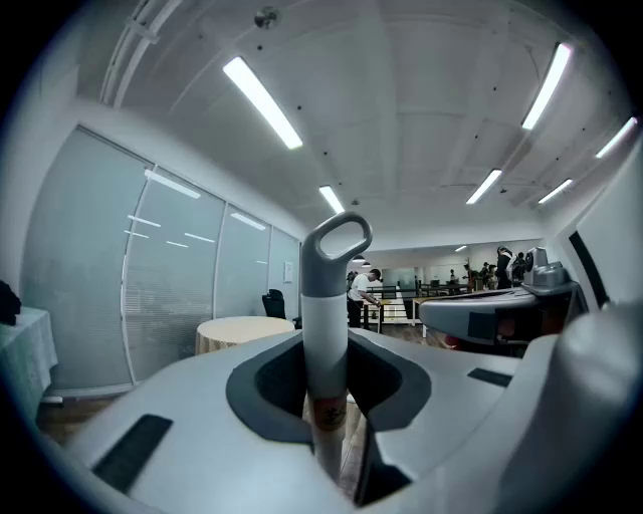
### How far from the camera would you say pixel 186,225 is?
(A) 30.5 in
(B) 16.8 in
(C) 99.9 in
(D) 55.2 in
D

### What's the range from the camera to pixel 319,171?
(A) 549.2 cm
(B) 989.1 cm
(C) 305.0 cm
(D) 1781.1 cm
C

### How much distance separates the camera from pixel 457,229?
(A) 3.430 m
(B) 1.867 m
A

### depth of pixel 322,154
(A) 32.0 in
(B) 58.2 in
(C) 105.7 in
C

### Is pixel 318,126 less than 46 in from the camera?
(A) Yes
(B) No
B

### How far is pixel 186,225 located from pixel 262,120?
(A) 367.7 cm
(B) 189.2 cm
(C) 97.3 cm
B

